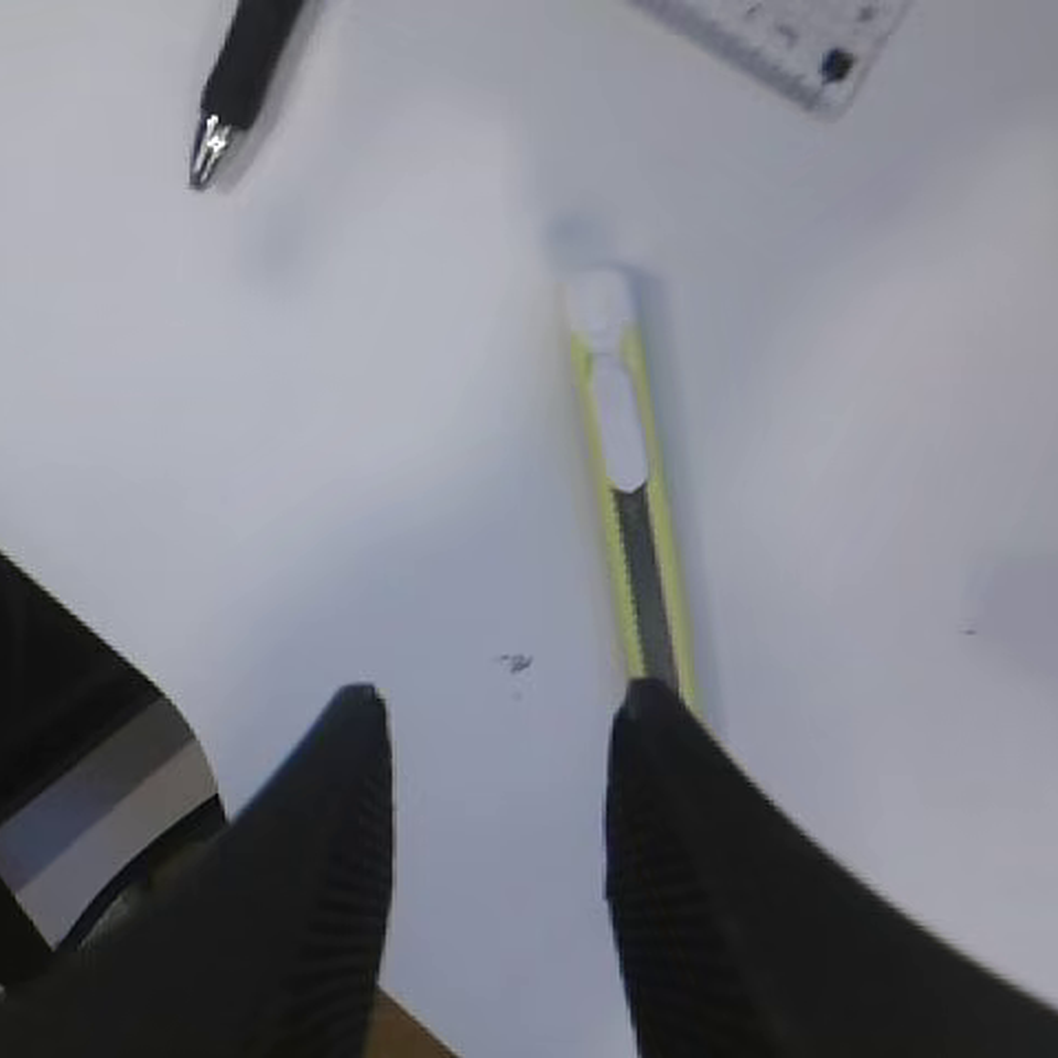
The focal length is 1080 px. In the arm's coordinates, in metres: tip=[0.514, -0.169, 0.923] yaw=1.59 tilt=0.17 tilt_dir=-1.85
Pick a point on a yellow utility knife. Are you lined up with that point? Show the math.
Yellow utility knife: at (600, 307)
Where the gripper would land: (572, 404)
Gap right in the picture ~ 0.004 m
Gap up in the picture ~ 0.021 m
Picture right, in the arm's axes = (cos(yaw), sin(yaw)) = (cos(1.59), sin(1.59)) = (-0.019, 1.000)
Picture up, in the arm's axes = (-sin(yaw), cos(yaw)) = (-1.000, -0.019)
Move = gap right * picture right + gap up * picture up = 0.004 * (-0.019, 1.000) + 0.021 * (-1.000, -0.019) = (-0.021, 0.004) m
Goal = tip + move = (0.514, -0.169) + (-0.021, 0.004) = (0.493, -0.165) m
Distance to move = sqrt((-0.021)**2 + 0.004**2) = 0.021 m
Lined up (within 0.02 m)? 0.021 >= 0.02, so no
